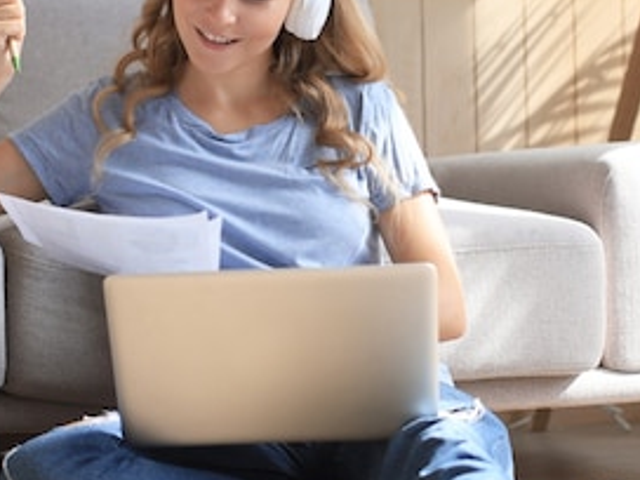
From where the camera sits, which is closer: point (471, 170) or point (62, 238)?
point (62, 238)

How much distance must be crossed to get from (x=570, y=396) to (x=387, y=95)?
0.62 m

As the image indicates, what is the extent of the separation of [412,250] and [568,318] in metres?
0.55

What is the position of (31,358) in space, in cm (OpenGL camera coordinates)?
(-34, -14, -246)

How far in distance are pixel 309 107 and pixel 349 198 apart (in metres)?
0.12

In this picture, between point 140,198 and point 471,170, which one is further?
point 471,170

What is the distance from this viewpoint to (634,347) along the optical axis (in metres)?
2.81

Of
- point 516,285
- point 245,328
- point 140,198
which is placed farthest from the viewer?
point 516,285

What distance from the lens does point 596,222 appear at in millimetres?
2828

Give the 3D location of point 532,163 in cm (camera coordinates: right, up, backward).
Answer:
(31, 11, -298)

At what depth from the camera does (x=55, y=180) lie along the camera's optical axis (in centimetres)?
237

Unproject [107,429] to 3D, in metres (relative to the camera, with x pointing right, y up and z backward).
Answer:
(-0.22, -0.20, -2.14)

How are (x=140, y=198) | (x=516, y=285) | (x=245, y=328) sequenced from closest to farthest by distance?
(x=245, y=328), (x=140, y=198), (x=516, y=285)

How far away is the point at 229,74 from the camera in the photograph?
7.60ft

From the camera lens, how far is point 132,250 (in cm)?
213

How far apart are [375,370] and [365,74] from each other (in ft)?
1.77

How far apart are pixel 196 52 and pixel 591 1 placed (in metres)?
1.91

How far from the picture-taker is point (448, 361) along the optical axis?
2.64 m

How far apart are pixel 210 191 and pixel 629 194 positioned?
31.2 inches

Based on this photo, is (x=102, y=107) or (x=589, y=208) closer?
(x=102, y=107)

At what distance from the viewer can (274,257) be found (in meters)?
2.23

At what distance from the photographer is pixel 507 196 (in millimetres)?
3032

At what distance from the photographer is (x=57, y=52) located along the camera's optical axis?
10.2ft
